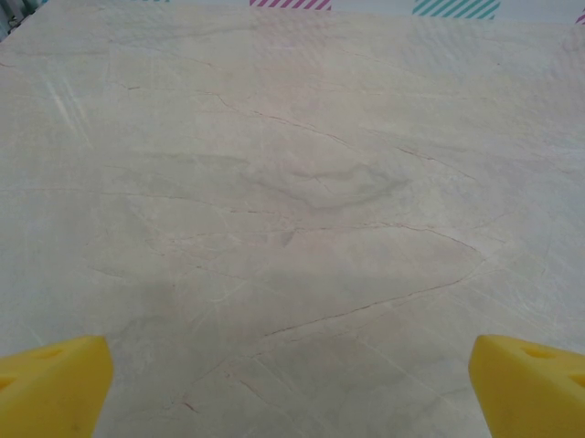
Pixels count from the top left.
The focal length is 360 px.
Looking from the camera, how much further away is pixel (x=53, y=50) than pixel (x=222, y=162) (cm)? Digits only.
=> 8.1
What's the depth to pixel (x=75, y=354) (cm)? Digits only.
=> 8.0
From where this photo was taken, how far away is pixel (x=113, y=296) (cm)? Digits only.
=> 16.6
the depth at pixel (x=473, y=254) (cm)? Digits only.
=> 18.6
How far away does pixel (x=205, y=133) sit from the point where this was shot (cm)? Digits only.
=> 24.0
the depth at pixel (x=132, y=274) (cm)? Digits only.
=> 17.4
